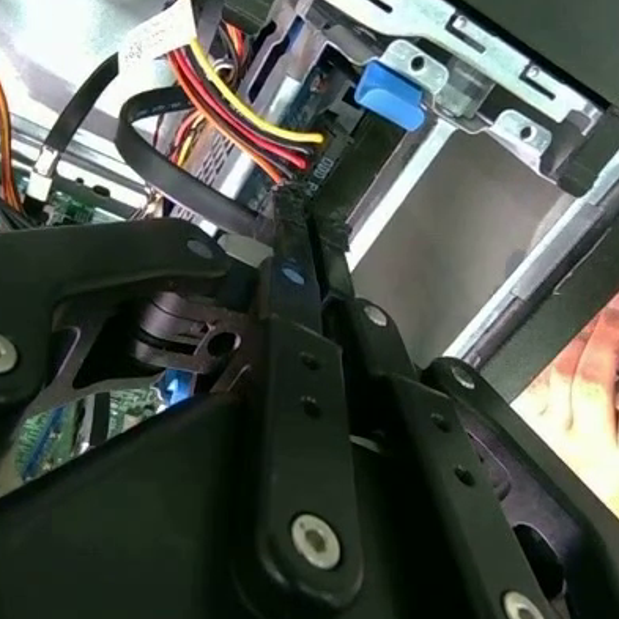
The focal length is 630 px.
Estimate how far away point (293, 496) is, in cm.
6.8
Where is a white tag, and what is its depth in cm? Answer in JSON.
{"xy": [170, 29], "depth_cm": 15.9}
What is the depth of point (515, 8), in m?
0.127
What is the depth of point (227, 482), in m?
0.075
